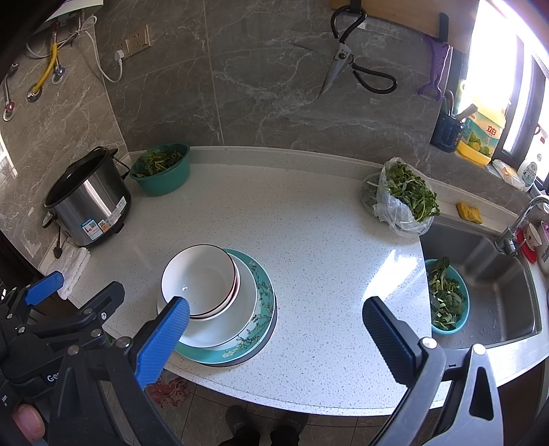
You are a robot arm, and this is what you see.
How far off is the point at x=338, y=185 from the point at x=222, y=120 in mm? 377 mm
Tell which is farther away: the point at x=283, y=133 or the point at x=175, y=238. The point at x=283, y=133
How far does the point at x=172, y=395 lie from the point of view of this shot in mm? 794 mm
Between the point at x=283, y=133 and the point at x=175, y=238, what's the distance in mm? 389 mm
